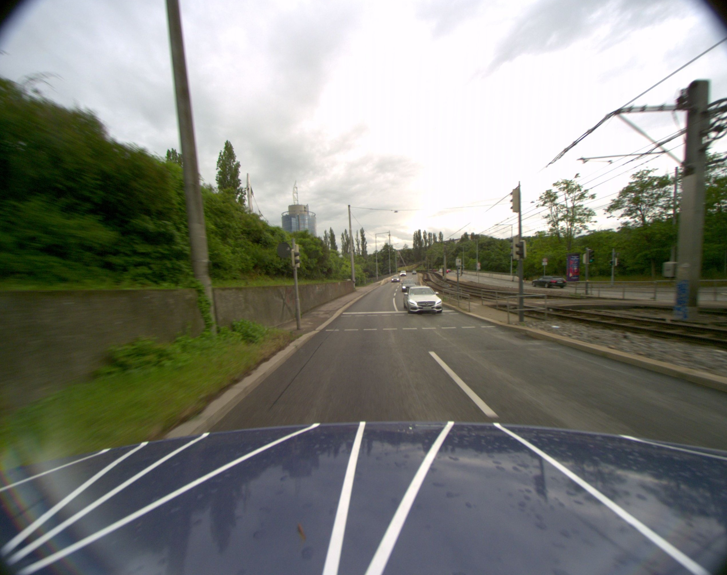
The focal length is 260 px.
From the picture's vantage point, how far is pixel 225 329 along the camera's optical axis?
7.00 metres

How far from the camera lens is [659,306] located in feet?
38.1

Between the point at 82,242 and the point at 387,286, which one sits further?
the point at 387,286

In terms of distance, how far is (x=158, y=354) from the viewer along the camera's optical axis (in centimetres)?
452

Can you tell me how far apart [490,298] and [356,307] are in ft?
37.6

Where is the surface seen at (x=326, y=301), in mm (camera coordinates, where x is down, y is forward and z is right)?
(1040, 19787, -2837)

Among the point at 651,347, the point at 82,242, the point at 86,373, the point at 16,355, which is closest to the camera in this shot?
the point at 16,355

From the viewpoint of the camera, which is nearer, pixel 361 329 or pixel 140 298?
pixel 140 298

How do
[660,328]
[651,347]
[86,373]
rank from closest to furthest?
[86,373] < [651,347] < [660,328]

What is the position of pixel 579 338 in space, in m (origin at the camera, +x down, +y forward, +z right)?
(1.42, 7.19, 5.95)

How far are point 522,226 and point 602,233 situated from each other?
145 feet

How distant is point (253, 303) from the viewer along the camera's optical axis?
8765 mm

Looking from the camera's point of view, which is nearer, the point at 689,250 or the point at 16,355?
the point at 16,355

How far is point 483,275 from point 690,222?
61.7m

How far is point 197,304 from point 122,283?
68.1 inches

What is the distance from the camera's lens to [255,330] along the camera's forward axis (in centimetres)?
737

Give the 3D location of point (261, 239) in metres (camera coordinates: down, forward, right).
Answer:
(-2.87, 15.72, -6.18)

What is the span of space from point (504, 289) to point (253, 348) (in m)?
29.3

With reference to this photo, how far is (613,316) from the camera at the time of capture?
10.6m

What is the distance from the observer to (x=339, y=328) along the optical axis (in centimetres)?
1076

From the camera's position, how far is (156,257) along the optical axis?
21.3ft

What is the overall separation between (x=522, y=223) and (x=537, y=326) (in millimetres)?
3781

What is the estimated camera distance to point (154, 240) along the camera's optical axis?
664 centimetres
